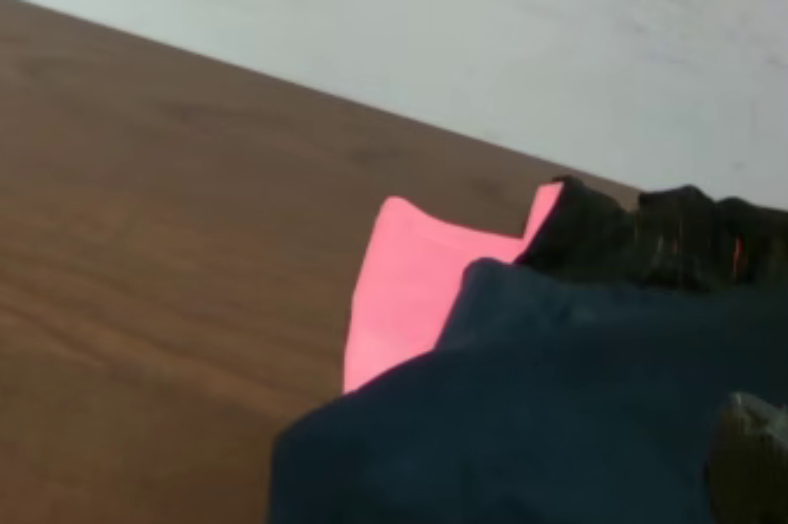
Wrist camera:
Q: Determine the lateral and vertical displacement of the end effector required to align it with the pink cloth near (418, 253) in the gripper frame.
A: 5.1cm to the right; 14.9cm down.
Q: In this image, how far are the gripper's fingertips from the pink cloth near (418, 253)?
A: Roughly 35.2cm.
